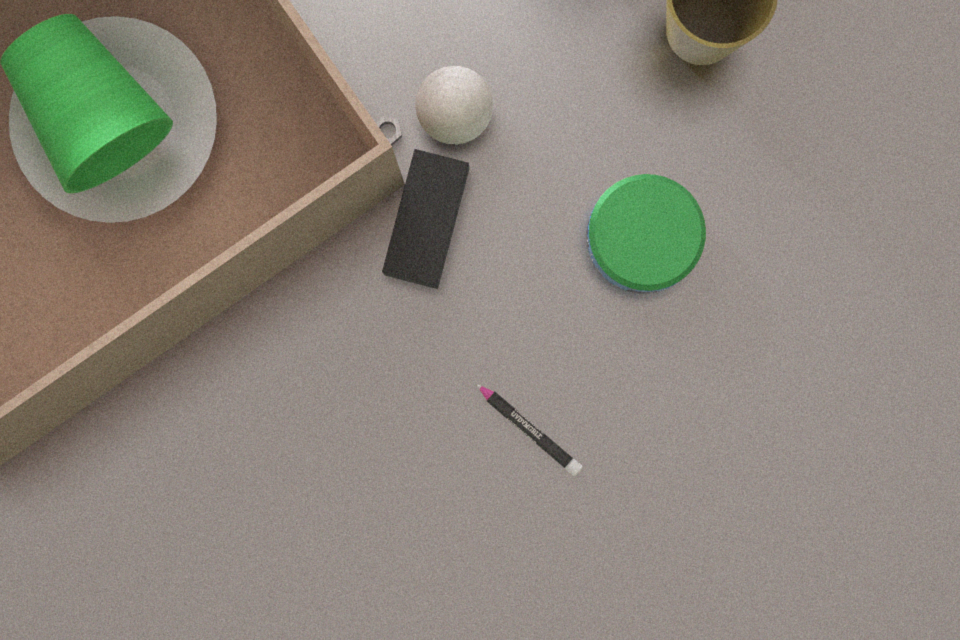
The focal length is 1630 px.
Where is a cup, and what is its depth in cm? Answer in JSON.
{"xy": [82, 103], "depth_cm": 112.3}
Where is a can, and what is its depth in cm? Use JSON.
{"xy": [646, 233], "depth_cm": 117.5}
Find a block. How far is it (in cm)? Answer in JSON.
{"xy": [426, 218], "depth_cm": 117.9}
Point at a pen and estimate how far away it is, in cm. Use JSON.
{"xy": [531, 431], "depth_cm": 119.1}
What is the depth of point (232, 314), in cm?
120.7
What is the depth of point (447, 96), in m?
1.160
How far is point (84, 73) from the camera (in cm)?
113.0
